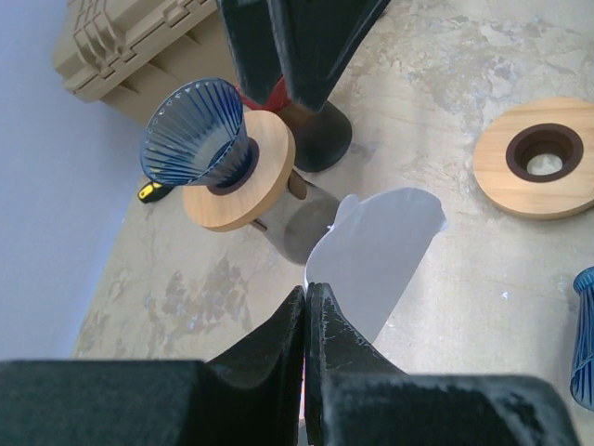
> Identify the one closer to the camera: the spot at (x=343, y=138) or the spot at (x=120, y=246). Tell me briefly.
The spot at (x=343, y=138), by the look of it.
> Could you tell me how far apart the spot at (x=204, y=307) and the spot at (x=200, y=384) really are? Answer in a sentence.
My estimate is 49.6 cm.
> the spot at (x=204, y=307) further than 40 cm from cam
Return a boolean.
true
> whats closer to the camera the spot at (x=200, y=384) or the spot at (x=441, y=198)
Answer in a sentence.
The spot at (x=200, y=384) is closer to the camera.
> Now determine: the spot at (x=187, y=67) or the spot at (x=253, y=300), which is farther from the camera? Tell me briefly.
The spot at (x=187, y=67).
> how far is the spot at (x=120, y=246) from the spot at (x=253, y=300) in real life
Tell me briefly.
About 31.5 cm, straight-line.
